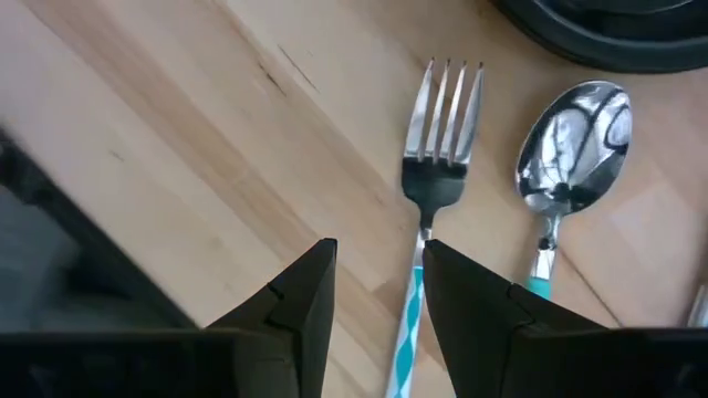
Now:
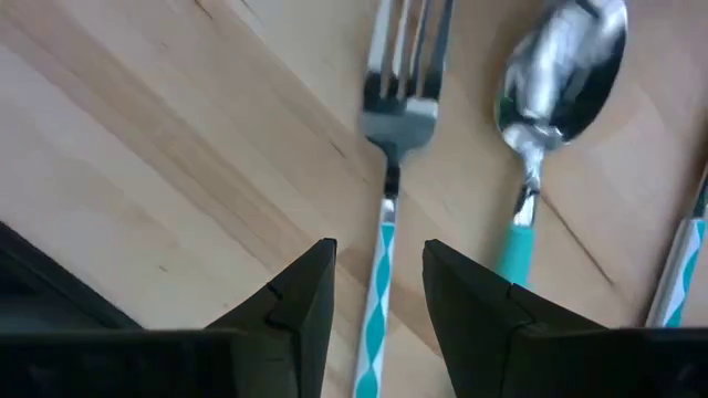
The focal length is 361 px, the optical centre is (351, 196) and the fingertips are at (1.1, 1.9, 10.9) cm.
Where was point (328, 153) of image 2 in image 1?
[371, 204]
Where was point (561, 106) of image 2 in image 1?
[577, 176]
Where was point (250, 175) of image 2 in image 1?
[306, 218]
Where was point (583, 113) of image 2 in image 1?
[597, 183]
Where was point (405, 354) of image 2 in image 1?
[430, 382]
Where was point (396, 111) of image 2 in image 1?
[431, 172]
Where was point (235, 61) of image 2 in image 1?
[299, 126]
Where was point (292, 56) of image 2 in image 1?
[346, 125]
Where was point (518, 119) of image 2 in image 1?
[537, 185]
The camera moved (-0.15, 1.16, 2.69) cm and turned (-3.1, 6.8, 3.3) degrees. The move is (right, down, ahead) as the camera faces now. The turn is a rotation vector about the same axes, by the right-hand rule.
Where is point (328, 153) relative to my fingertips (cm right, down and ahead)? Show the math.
Same point in image 1: (371, 204)
Lens distortion: small
Without the rotation = (371, 204) rotated by (3.1, -6.8, -3.3) degrees = (328, 185)
Parallax in y = 185 − 153 = 32 px
Pixels from centre = 185 − 196 = -11 px
Depth = (focal length × move down − pixels from centre × move ahead) / parallax = (361 × 1.16 − (-11) × 2.69) / 32 = (418.76 − (-29.59)) / 32 = 448.35 / 32 = 14.0 cm
Right of the camera = (x − centre x) × depth / focal length = (328 − 351) × 14.0 / 361 = -0.9 cm
Down from the camera = (y − centre y) × depth / focal length = (153 − 196) × 14.0 / 361 = -1.7 cm
Offset = (right, down, depth) − fingertips = (-0.9, -1.7, 14.0) − (1.1, 1.9, 10.9) = (-2.0, -3.6, 3.1) cm
Between the fingers? no
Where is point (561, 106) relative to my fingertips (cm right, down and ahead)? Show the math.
Same point in image 1: (577, 176)
Lens distortion: small
Without the rotation = (577, 176) rotated by (3.1, -6.8, -3.3) degrees = (520, 147)
Parallax in x = 520 − 561 = -41 px
Pixels from centre = 520 − 351 = 169 px
Depth = (focal length × move right − pixels from centre × move ahead) / parallax = (361 × (-0.15) − 169 × 2.69) / (-41) = (-54.15 − 454.61) / (-41) = -508.76 / (-41) = 12.4 cm
Right of the camera = (x − centre x) × depth / focal length = (561 − 351) × 12.4 / 361 = 7.2 cm
Down from the camera = (y − centre y) × depth / focal length = (106 − 196) × 12.4 / 361 = -3.1 cm
Offset = (right, down, depth) − fingertips = (7.2, -3.1, 12.4) − (1.1, 1.9, 10.9) = (6.1, -5.0, 1.5) cm
Between the fingers? no
